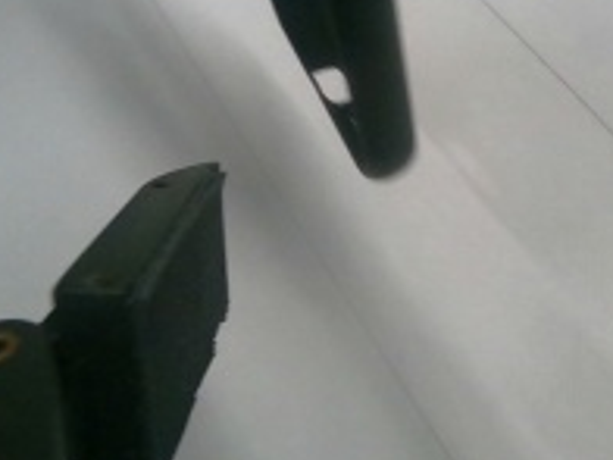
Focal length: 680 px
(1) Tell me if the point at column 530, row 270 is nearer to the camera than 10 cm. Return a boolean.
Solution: False
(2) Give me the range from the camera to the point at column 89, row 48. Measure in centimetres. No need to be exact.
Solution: 24 cm.
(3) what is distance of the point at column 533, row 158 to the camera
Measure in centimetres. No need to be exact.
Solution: 19 cm.
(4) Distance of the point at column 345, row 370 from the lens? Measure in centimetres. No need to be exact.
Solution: 18 cm.
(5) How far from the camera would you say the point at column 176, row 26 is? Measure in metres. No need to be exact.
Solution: 0.24 m.
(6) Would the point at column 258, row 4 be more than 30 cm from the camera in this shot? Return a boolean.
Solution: False
